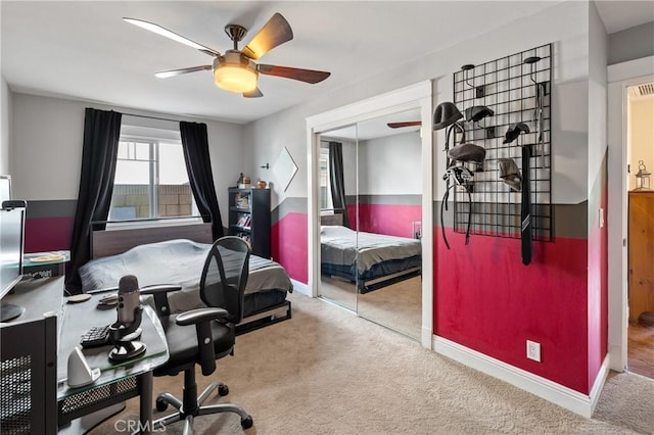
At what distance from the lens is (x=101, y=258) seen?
3924 mm

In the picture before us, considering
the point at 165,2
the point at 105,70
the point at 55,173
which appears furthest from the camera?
the point at 55,173

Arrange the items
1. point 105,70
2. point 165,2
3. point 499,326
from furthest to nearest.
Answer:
point 105,70
point 499,326
point 165,2

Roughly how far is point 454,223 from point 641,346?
6.46 feet

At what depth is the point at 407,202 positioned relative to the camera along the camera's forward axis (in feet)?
10.8

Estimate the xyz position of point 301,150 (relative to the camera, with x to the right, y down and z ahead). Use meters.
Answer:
(-0.33, -0.87, 4.21)

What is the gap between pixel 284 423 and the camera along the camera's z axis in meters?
1.90

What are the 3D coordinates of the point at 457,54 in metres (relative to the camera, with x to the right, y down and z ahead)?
(1.02, -1.27, 2.52)

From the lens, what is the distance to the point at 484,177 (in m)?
2.38

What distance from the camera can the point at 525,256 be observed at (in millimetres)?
2061

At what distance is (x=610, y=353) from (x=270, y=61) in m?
3.60

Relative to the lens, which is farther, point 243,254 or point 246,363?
point 246,363

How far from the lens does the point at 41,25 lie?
2.21m

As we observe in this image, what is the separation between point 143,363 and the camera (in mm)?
1167

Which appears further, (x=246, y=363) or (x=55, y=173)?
(x=55, y=173)

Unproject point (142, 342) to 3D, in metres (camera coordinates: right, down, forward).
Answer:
(-0.74, 0.50, 1.29)

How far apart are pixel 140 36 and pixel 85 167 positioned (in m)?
2.37

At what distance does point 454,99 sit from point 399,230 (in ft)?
4.72

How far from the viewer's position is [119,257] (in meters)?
3.87

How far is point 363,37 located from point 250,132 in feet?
10.6

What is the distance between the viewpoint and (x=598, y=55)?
2080 millimetres

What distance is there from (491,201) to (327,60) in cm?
181

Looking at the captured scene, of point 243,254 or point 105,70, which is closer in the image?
point 243,254
